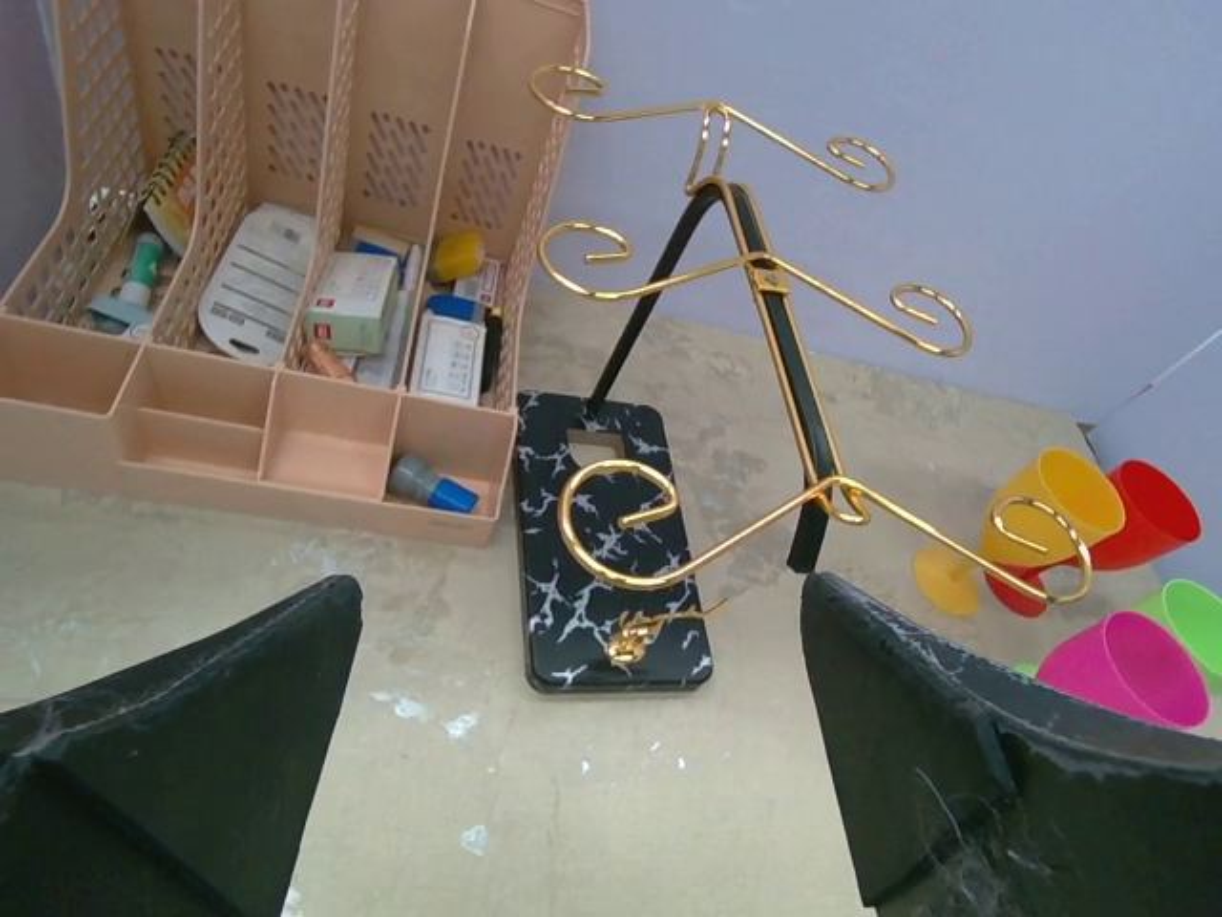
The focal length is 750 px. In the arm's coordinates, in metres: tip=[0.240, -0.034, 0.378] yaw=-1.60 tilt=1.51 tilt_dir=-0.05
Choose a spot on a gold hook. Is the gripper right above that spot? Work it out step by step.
Gold hook: pixel (732, 113)
Where the gripper would land: (385, 889)
Error right in the image ≈ 0.112 m
Error up in the image ≈ 0.403 m
Image right, in the arm's axes = (cos(yaw), sin(yaw)) = (cos(-1.60), sin(-1.60)) = (-0.029, -1.000)
Image up, in the arm's axes = (-sin(yaw), cos(yaw)) = (1.000, -0.029)
Move = error right · image right + error up · image up = 0.112 · (-0.029, -1.000) + 0.403 · (1.000, -0.029) = (0.400, -0.124) m
Goal = tip + move = (0.240, -0.034) + (0.400, -0.124) = (0.640, -0.158) m
Distance to move = √(0.400² + (-0.124)²) = 0.419 m
Lined up (within 0.02 m)? 0.419 ≥ 0.02, so no
